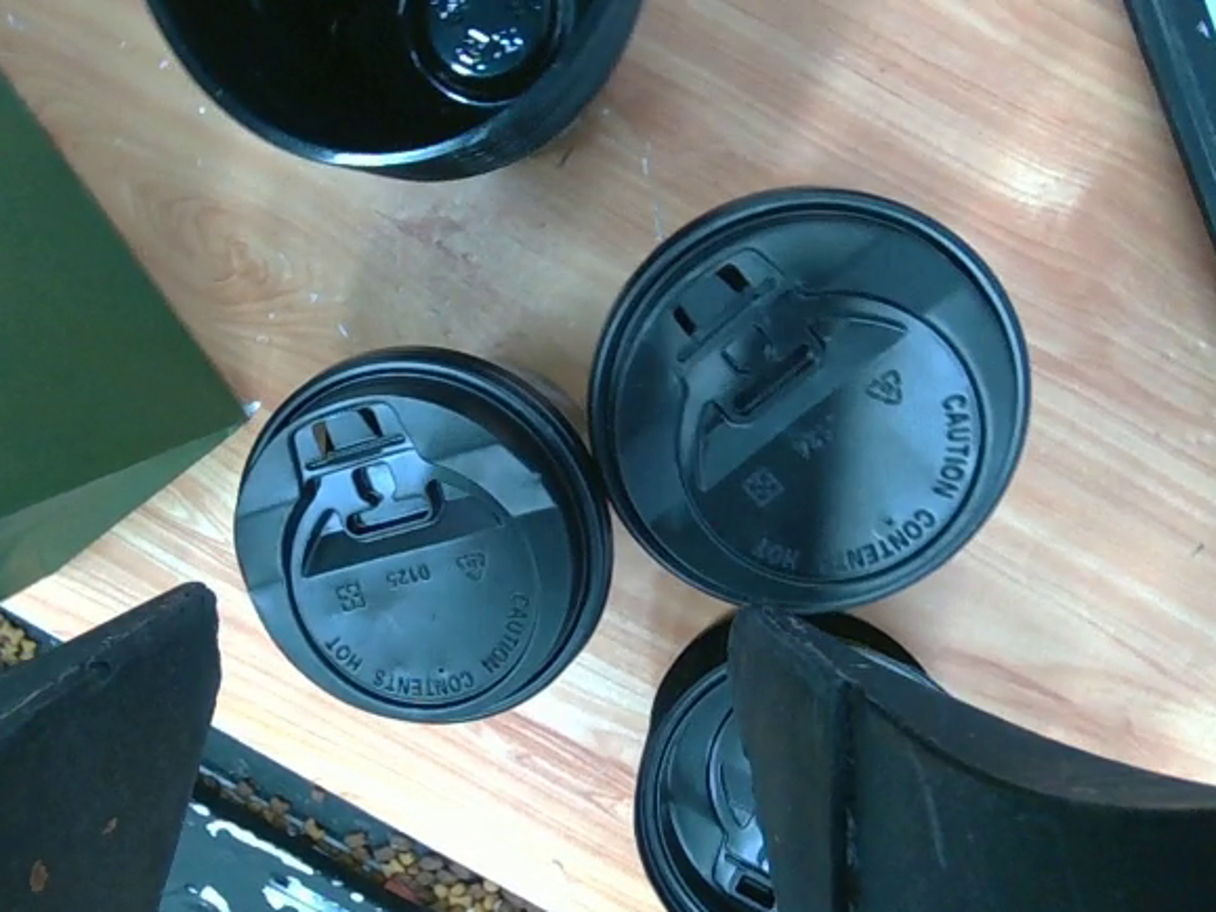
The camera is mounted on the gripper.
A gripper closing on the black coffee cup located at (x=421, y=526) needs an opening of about 8.5 centimeters.
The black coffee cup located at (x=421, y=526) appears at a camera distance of 19.9 centimeters.
